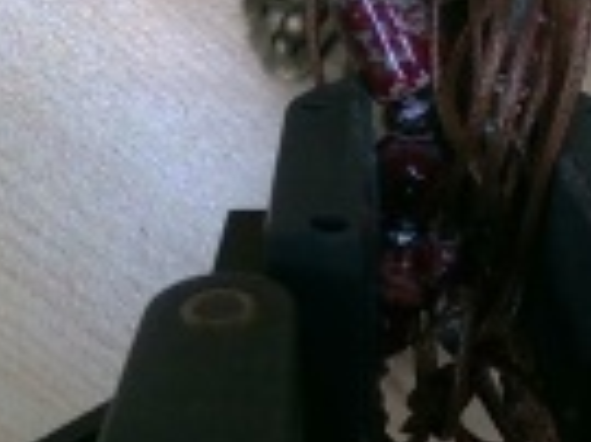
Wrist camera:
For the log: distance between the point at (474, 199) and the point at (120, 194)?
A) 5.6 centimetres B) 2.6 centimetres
A) 5.6 centimetres
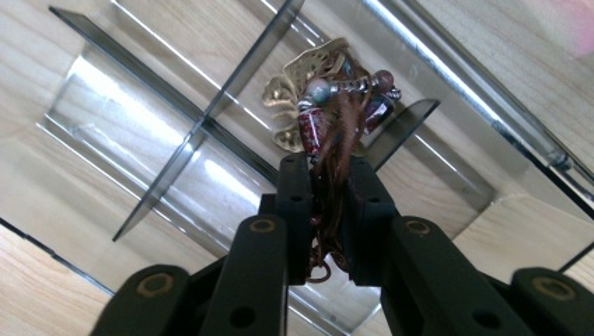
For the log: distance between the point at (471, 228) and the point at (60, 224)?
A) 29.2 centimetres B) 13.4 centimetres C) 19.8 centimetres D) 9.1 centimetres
C) 19.8 centimetres
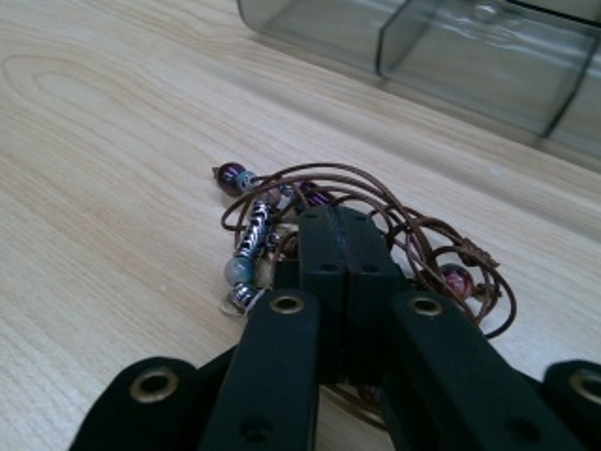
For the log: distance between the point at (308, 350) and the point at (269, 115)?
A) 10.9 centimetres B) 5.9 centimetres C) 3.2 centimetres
A) 10.9 centimetres
